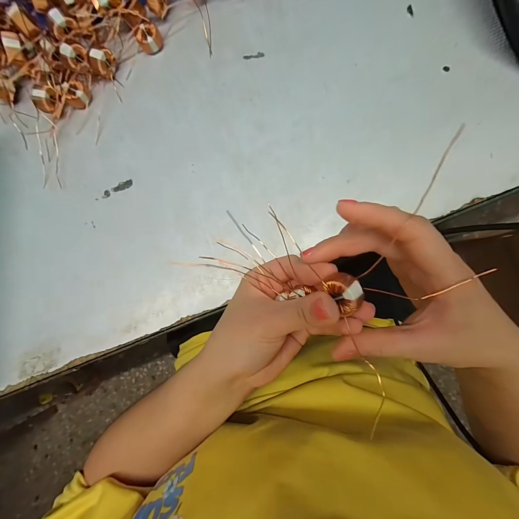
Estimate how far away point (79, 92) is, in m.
0.26
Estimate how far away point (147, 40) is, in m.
0.26
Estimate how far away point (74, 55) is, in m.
0.24
